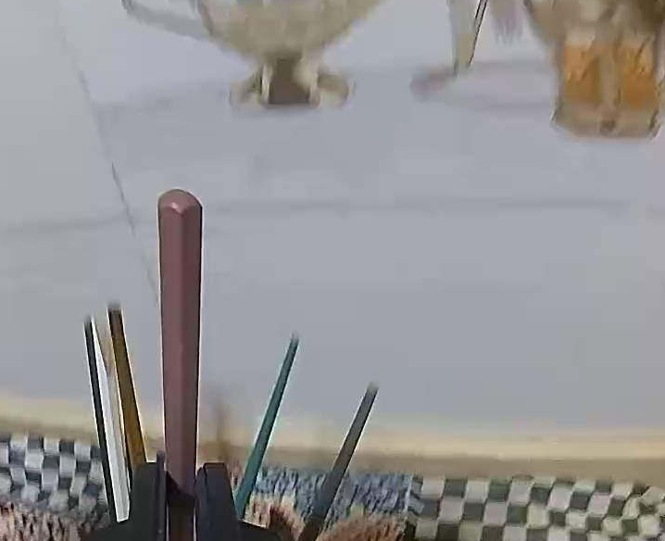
Can you tell how far pixel (40,196) is from the camera in mm? Format: JSON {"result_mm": 289}
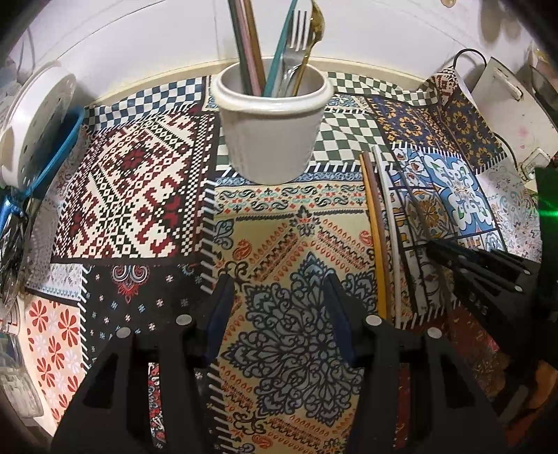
Can you tell how far pixel (271,138) is from the camera in mm? Format: JSON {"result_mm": 143}
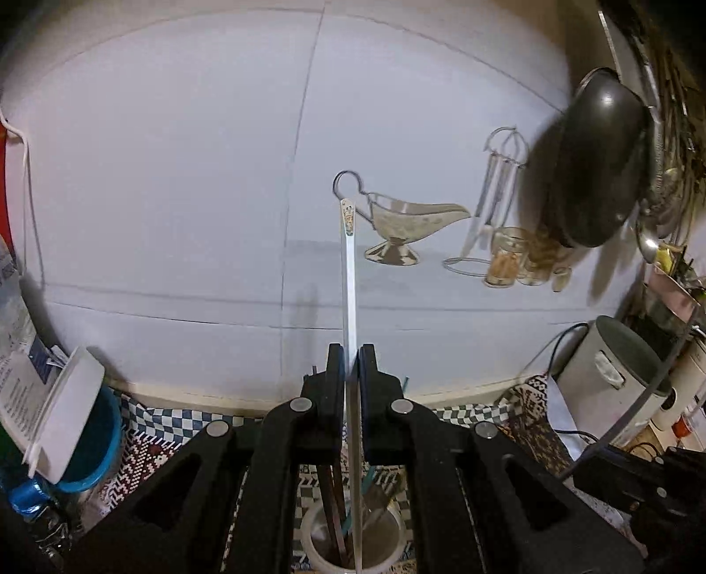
Can you tell how far pixel (283,411) is from the camera in mm? Format: JSON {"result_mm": 76}
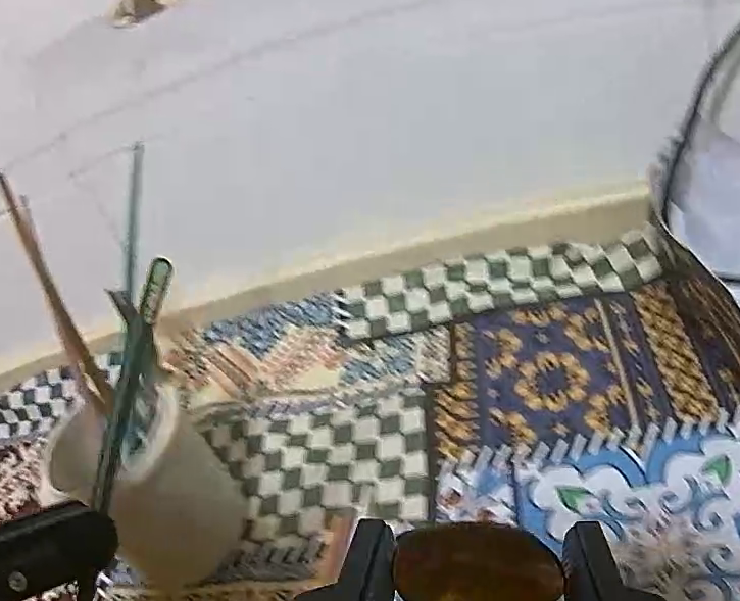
Can you tell how far pixel (522,550) is from the camera in mm? Format: JSON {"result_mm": 109}
